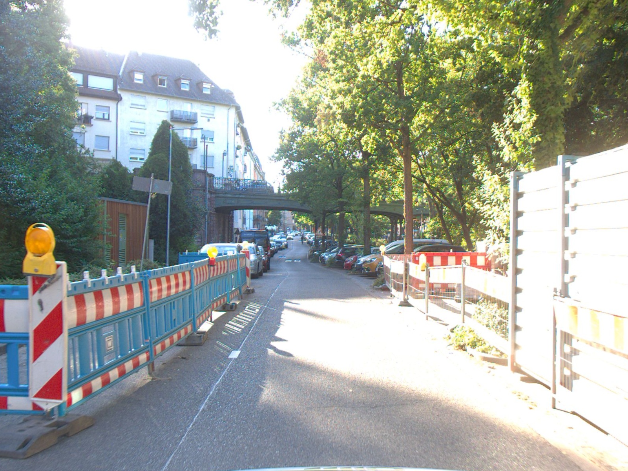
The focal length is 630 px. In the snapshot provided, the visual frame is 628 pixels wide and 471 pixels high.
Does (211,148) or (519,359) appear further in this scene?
(211,148)

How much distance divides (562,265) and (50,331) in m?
4.50

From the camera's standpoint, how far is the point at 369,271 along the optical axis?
28453 millimetres

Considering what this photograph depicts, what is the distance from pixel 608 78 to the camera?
20762 mm

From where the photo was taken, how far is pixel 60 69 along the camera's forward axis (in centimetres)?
1570

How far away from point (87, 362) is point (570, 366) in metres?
4.23

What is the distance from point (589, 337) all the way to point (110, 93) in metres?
70.5

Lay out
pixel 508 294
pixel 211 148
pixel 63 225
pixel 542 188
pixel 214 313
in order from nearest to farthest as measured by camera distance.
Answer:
pixel 542 188 → pixel 508 294 → pixel 214 313 → pixel 63 225 → pixel 211 148

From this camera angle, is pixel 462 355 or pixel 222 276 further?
pixel 222 276

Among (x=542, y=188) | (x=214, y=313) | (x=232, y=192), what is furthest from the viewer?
(x=232, y=192)

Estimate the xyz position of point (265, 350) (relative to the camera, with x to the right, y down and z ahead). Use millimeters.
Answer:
(-648, 1457, 8467)

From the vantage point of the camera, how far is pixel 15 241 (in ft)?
58.7

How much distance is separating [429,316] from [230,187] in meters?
62.8

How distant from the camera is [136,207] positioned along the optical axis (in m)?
29.5

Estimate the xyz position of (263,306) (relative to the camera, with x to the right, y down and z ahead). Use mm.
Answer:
(-1113, 1483, 13943)

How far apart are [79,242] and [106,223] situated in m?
4.72

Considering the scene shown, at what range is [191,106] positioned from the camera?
247ft

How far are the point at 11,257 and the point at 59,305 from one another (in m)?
13.9

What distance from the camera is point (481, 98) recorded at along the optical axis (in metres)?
21.1

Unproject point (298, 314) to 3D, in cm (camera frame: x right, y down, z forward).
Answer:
(-30, 149, 1252)

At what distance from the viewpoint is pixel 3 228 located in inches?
695

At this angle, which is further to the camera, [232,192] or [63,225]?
[232,192]

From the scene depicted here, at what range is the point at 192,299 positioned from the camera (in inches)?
362
